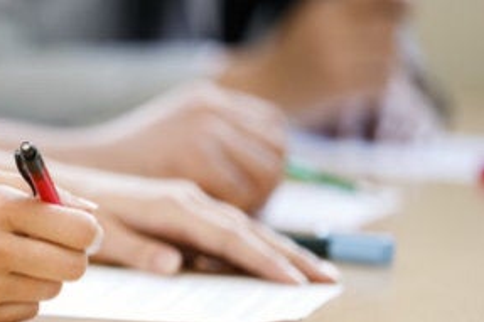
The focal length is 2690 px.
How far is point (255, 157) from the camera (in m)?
2.208
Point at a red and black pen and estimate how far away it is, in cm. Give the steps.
Location: (36, 172)
Opposite edges: (21, 145), (53, 203)
Span in pixels = √((53 - 21)² + (203 - 145)²) = 66 px
Real span ≈ 4.2 cm
Distance from the camera = focal length · real span / span in pixels = 2690 · 4.2 / 66 = 171.2 cm
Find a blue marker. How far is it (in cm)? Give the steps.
Location: (349, 246)
Opposite edges: (287, 236), (393, 252)
Span in pixels = √((393 - 287)² + (252 - 236)²) = 107 px
Real span ≈ 8.2 cm
Distance from the camera = focal length · real span / span in pixels = 2690 · 8.2 / 107 = 206.1 cm
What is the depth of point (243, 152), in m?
2.214
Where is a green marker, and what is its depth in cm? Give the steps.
Location: (319, 177)
Opposite edges: (287, 169), (356, 187)
Span in pixels = √((356 - 287)² + (187 - 169)²) = 71 px
Real span ≈ 6.7 cm
Distance from the camera = focal length · real span / span in pixels = 2690 · 6.7 / 71 = 253.8 cm
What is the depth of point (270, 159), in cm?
221.8
